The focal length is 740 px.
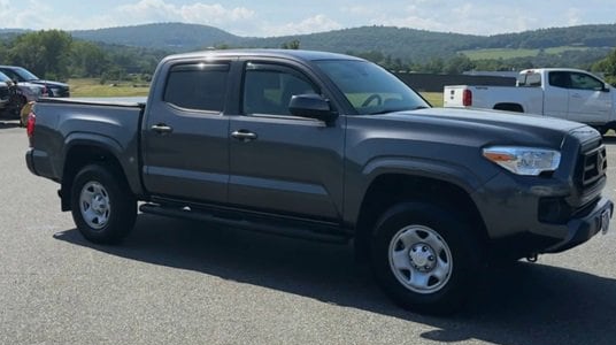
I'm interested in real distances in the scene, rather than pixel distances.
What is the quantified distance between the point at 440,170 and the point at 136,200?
338 cm

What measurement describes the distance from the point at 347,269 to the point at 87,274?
2268 millimetres

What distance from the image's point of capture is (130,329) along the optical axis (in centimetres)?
504

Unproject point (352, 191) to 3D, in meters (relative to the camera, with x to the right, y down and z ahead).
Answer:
(0.34, 0.14, 5.66)

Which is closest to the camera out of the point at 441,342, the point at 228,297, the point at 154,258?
the point at 441,342

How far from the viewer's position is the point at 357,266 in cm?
677

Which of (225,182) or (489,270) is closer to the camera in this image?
(489,270)

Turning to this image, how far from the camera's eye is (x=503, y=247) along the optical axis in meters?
5.18

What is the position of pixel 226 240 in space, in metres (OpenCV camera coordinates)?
(-0.85, 0.71, 7.76)

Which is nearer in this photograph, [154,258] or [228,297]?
[228,297]

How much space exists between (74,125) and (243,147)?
218 cm

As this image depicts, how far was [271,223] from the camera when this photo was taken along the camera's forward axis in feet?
20.4

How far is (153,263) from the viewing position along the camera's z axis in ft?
22.3

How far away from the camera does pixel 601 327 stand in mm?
5138

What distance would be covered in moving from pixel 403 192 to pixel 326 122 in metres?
0.81

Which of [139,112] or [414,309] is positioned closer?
[414,309]

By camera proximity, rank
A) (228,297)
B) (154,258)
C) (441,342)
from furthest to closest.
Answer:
(154,258), (228,297), (441,342)

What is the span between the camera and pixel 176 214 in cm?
680

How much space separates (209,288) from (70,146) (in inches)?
98.0

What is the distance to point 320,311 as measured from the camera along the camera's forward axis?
18.0 feet

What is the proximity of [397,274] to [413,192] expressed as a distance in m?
0.63

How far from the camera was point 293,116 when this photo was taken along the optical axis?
6.08m

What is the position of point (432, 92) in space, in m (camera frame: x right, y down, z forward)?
(8.50, -5.45, 50.67)
